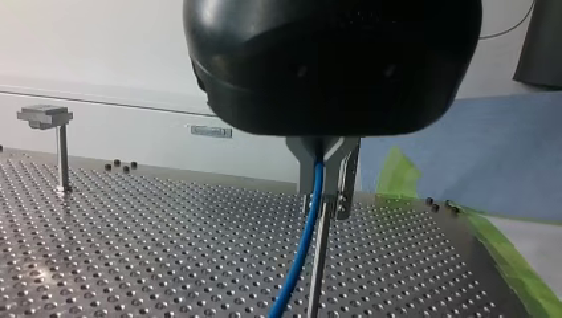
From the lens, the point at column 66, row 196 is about five hundred twenty-five millimetres away.
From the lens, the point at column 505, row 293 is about four hundred three millimetres away.
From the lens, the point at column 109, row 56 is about one thousand three hundred forty-nine millimetres away.
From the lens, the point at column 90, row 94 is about one thousand one hundred fifty-four millimetres away.
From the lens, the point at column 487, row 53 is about one thousand two hundred seven millimetres away.
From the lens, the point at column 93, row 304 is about three hundred twenty-three millimetres away.
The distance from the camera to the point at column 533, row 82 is one thousand one hundred forty-nine millimetres.
